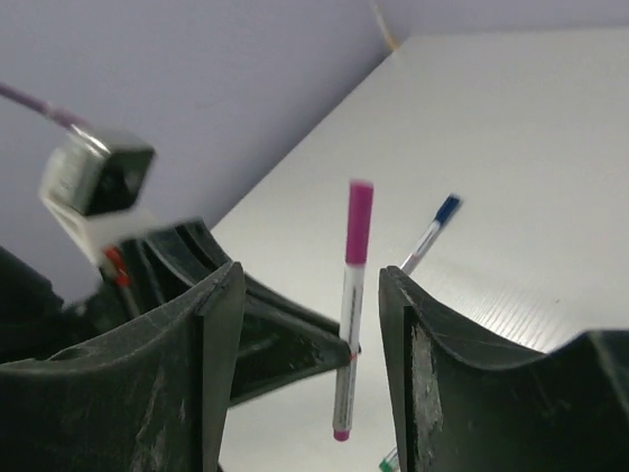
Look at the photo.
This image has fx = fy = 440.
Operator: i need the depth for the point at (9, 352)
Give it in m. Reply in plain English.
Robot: From the viewpoint of this photo, the point at (9, 352) is 0.232 metres away.
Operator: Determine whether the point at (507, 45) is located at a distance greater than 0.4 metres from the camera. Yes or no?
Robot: yes
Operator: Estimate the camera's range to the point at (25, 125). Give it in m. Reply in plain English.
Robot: The point at (25, 125) lies at roughly 0.588 metres from the camera.
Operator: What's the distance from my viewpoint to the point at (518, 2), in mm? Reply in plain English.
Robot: The point at (518, 2) sits 612 millimetres from the camera.
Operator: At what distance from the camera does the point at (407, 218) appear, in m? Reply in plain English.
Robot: Along the camera's viewing axis, the point at (407, 218) is 0.517 metres out.
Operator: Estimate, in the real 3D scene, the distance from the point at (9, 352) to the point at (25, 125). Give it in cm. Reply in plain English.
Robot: In the real scene, the point at (9, 352) and the point at (25, 125) are separated by 47.1 centimetres, point to point.
